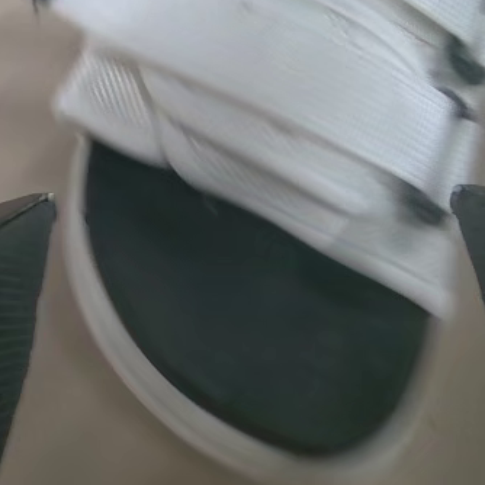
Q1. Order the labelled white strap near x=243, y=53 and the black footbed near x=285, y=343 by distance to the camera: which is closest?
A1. black footbed

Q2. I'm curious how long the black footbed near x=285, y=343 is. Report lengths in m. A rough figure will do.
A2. 0.07

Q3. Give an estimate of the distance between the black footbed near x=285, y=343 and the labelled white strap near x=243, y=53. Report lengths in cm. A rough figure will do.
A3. 7

